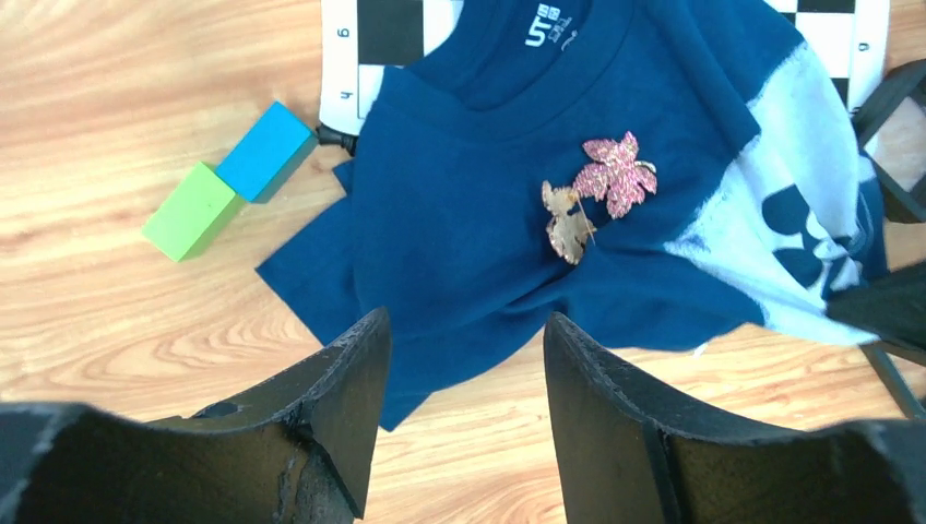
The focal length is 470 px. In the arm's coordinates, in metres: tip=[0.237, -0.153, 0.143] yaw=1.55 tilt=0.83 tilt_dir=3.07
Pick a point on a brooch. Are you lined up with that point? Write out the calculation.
Brooch: pixel (615, 179)
Spot straight below the gripper: (456, 285)
Offset right in the picture ~ 0.081 m
Offset up in the picture ~ 0.058 m
Picture right, in the arm's axes = (cos(yaw), sin(yaw)) = (cos(1.55), sin(1.55)) = (0.021, 1.000)
Picture up, in the arm's axes = (-sin(yaw), cos(yaw)) = (-1.000, 0.021)
Move = offset right * picture right + offset up * picture up = 0.081 * (0.021, 1.000) + 0.058 * (-1.000, 0.021) = (-0.056, 0.082) m
New position = tip + move = (0.237, -0.153) + (-0.056, 0.082) = (0.181, -0.071) m
Distance to move = sqrt((-0.056)**2 + 0.082**2) = 0.099 m
Lined up (within 0.02 m)? 0.099 >= 0.02, so no
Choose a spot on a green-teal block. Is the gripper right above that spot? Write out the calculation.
Green-teal block: pixel (203, 202)
Spot straight below the gripper: (456, 285)
Offset right in the picture ~ -0.134 m
Offset up in the picture ~ 0.043 m
Picture right, in the arm's axes = (cos(yaw), sin(yaw)) = (cos(1.55), sin(1.55)) = (0.021, 1.000)
Picture up, in the arm's axes = (-sin(yaw), cos(yaw)) = (-1.000, 0.021)
Move = offset right * picture right + offset up * picture up = -0.134 * (0.021, 1.000) + 0.043 * (-1.000, 0.021) = (-0.046, -0.133) m
New position = tip + move = (0.237, -0.153) + (-0.046, -0.133) = (0.191, -0.286) m
Distance to move = sqrt((-0.046)**2 + (-0.133)**2) = 0.141 m
Lined up (within 0.02 m)? 0.141 >= 0.02, so no
